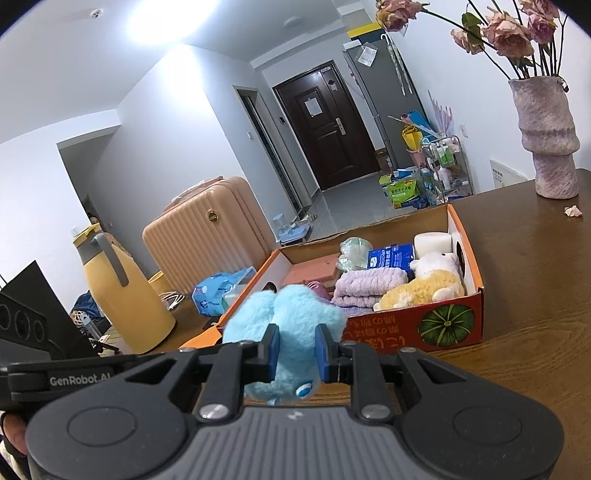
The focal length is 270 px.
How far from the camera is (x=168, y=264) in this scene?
26.44 inches

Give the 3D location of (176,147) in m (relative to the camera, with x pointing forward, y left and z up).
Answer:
(2.725, 1.370, 1.358)

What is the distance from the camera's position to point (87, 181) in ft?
10.95

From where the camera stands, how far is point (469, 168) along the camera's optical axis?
1.56 m

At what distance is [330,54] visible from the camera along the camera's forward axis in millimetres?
3491

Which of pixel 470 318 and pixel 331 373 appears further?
pixel 470 318

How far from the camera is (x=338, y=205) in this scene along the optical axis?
142.90 inches

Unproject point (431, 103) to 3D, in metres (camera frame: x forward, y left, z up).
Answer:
(1.818, -1.146, 1.379)

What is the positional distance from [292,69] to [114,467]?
503.3 cm

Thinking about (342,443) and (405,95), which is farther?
(405,95)

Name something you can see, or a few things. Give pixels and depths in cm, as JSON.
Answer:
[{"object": "yellow-and-white plush", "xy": [425, 288], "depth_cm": 26.6}, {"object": "pink suitcase", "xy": [207, 240], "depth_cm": 60.2}, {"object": "yellow jug", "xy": [122, 295], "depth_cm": 50.3}]

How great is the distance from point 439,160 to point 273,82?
3665 millimetres

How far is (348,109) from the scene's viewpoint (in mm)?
3955

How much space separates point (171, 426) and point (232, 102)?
11.547 ft

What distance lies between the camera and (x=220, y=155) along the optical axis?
8.776 feet

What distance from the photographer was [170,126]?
260.3cm

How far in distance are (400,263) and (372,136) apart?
441.7 cm

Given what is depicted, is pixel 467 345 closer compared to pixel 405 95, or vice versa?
pixel 467 345
